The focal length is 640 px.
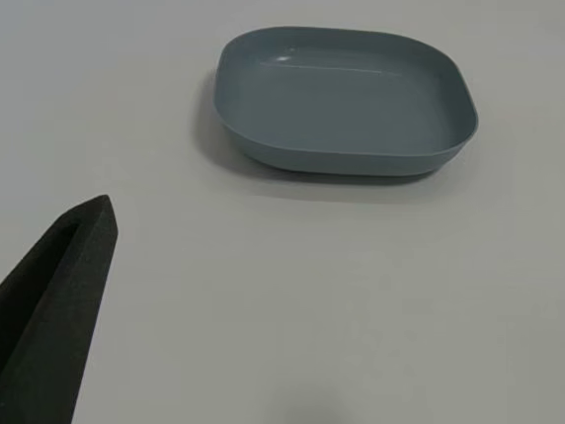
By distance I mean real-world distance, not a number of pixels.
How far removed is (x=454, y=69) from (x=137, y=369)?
0.251m

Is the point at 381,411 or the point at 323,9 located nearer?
the point at 381,411

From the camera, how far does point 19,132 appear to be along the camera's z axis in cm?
33.7

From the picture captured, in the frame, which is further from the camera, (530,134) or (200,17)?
(200,17)

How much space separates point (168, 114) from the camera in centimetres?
35.7

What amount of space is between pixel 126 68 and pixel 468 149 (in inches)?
8.24

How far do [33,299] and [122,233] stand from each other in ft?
0.608

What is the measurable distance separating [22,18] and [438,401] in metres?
0.380

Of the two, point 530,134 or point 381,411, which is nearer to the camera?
point 381,411

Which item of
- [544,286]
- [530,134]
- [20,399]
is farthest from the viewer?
[530,134]

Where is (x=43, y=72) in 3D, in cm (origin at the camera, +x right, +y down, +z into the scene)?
(-14.0, -8.2, 38.8)

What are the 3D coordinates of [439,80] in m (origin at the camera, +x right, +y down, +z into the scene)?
(0.094, -0.078, 0.381)

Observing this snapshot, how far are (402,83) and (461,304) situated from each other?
180 millimetres

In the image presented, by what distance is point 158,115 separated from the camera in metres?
0.355

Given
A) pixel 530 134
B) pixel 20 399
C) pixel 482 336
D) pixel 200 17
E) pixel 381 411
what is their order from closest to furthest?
1. pixel 20 399
2. pixel 381 411
3. pixel 482 336
4. pixel 530 134
5. pixel 200 17

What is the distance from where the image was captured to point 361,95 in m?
0.378

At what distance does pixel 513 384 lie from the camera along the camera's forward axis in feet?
0.729

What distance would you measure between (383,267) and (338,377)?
2.40 inches

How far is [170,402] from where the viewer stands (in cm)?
21.4

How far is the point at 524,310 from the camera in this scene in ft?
0.822

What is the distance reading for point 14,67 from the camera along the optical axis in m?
0.391

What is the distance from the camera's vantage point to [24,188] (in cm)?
30.1

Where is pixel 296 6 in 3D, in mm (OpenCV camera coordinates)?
(12, -154, 487)
